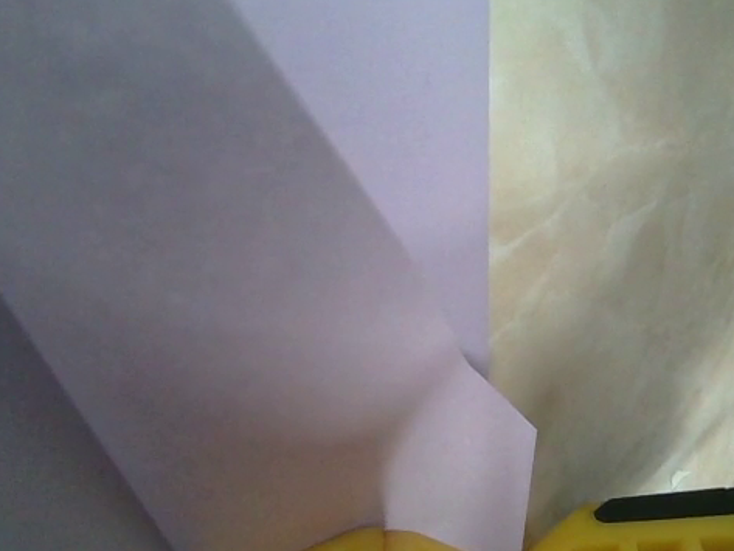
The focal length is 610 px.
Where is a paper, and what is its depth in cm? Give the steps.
Location: (196, 264)
Opposite edges: (54, 370), (347, 168)
Apparent size = sqrt((347 - 54)^2 + (370 - 168)^2) = 356 px
Physical size: about 3.8 cm
Depth = focal length * physical size / apparent size = 610 * 3.8 / 356 = 6.5 cm
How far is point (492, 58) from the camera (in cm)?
8.4
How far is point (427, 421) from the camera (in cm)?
9.5
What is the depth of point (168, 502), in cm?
6.7
